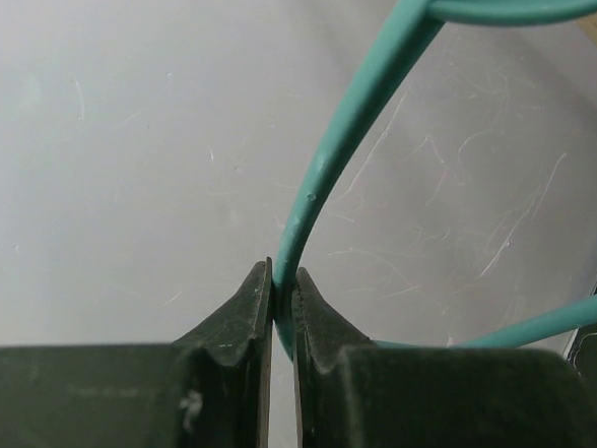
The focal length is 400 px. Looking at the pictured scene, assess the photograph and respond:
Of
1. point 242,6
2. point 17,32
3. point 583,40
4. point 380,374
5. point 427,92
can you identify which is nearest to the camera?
point 380,374

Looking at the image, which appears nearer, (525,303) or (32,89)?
(32,89)

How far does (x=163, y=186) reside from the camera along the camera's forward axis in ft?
0.968

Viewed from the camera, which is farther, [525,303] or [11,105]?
[525,303]

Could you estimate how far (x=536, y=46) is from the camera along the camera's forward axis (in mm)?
388

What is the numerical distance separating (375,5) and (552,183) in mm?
274

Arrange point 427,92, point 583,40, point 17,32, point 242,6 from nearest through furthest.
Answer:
point 17,32 → point 242,6 → point 427,92 → point 583,40

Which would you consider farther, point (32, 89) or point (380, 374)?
point (32, 89)

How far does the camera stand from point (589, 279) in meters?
0.464

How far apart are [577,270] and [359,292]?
0.284 metres

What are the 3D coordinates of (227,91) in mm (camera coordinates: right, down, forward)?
(-53, -99, 297)

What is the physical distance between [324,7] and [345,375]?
0.332 meters

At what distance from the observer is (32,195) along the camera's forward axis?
0.267 m

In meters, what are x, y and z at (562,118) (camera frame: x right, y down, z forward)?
(0.277, -0.111, 0.419)

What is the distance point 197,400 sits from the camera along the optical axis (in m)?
0.037

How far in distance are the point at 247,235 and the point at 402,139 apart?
16.2 centimetres

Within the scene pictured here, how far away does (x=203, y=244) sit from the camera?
0.313m

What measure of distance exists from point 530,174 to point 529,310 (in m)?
0.158

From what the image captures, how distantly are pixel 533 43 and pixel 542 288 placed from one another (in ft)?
0.866

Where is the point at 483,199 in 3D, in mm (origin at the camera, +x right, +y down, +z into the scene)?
(186, -25, 403)

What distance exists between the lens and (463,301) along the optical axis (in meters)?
0.420

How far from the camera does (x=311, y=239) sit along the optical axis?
345 mm

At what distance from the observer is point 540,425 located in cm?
3.0
